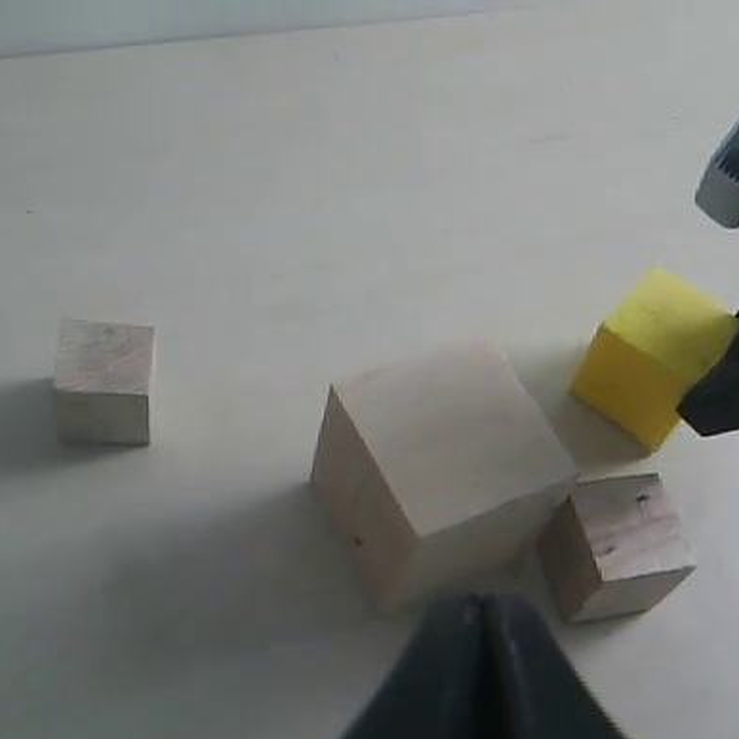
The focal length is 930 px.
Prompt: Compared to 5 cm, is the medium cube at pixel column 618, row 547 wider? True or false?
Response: True.

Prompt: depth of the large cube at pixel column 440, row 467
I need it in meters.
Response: 0.375 m.

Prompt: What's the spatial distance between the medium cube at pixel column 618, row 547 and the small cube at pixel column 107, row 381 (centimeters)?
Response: 23.3 cm.

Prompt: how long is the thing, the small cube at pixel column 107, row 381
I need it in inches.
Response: 2.2 in.

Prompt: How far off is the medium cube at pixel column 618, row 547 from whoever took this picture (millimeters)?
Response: 413 mm.

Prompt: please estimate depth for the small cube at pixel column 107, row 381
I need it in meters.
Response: 0.404 m.

